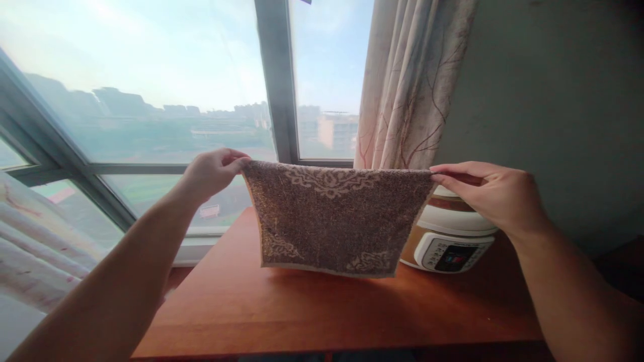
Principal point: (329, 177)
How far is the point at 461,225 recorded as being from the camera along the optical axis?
288 millimetres

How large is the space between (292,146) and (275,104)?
0.707 feet

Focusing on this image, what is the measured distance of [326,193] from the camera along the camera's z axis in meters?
0.284

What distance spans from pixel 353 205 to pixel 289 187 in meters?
0.125

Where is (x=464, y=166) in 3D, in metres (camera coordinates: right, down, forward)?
(0.174, -0.019, 0.206)

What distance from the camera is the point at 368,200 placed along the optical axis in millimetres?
278

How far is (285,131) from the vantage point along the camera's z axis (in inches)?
25.65

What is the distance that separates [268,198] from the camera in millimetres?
315

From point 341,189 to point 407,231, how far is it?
0.509 feet

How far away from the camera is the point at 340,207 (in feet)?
0.970

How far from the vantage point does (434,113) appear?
1.648 ft

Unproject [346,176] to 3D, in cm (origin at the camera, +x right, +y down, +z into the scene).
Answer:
(2.7, -0.3, 25.8)

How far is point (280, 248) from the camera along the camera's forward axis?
37.6cm

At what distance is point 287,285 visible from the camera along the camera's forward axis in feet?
1.210

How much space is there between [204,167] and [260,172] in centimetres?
8.4

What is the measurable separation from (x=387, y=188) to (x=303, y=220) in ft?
0.623

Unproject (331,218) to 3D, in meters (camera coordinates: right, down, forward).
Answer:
(0.002, 0.105, 0.317)

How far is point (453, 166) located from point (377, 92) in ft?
1.689
